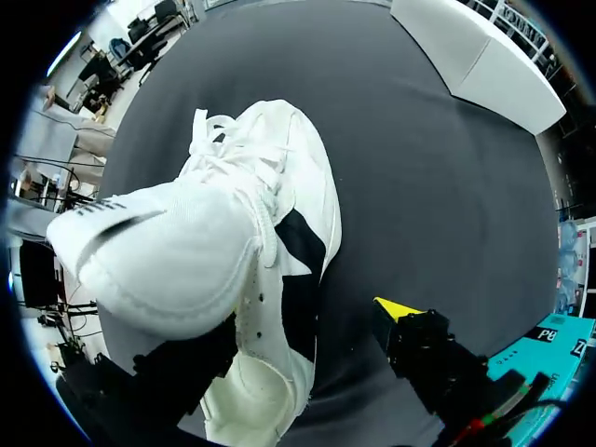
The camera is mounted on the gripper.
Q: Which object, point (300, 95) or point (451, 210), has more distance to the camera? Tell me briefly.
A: Farther: point (300, 95)
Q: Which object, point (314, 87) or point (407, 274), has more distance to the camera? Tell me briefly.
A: Farther: point (314, 87)
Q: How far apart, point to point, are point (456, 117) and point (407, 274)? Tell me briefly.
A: The distance is about 23.0 cm.
